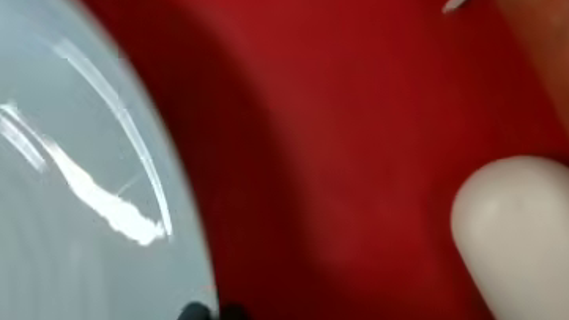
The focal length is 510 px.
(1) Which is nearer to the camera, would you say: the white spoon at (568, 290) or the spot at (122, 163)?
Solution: the white spoon at (568, 290)
